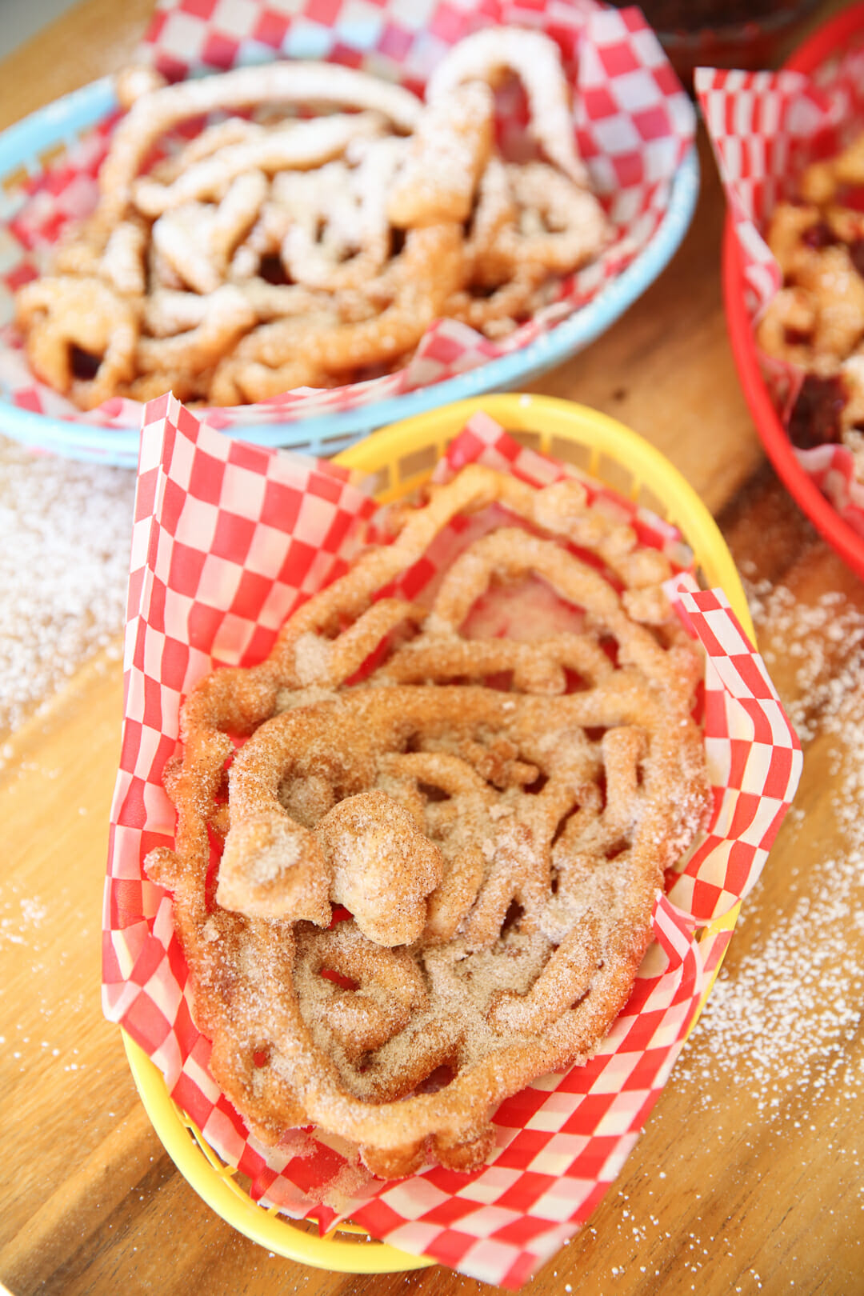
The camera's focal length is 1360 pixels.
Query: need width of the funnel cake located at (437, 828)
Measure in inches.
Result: Roughly 4.9in.
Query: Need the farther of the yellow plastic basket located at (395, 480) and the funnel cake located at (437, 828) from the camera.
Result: It's the yellow plastic basket.
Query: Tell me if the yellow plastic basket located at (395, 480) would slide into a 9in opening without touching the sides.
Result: yes
